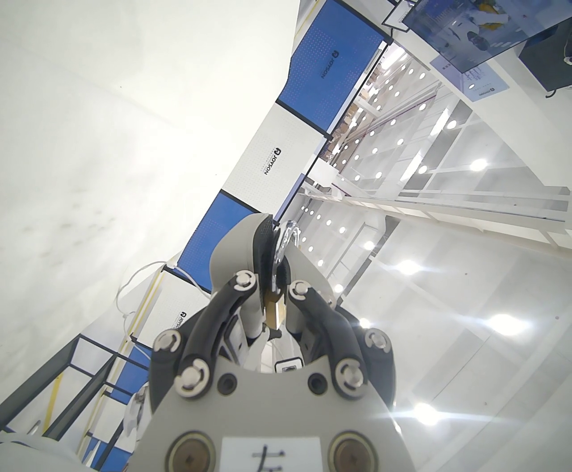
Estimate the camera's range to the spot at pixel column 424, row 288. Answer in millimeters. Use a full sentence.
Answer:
The depth of the spot at pixel column 424, row 288 is 4353mm.
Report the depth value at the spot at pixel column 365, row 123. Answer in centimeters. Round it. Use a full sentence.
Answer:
Seen from the camera, the spot at pixel column 365, row 123 lies at a depth of 734cm.
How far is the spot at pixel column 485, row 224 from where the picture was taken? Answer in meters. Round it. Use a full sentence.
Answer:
From the lens, the spot at pixel column 485, row 224 is about 3.57m away.
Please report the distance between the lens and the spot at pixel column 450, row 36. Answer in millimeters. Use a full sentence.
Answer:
The range from the camera to the spot at pixel column 450, row 36 is 1608mm.
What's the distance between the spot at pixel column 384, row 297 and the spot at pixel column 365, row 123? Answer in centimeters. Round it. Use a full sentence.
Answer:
The spot at pixel column 384, row 297 and the spot at pixel column 365, row 123 sit about 593cm from each other.
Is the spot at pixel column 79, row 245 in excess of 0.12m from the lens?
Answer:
Yes.
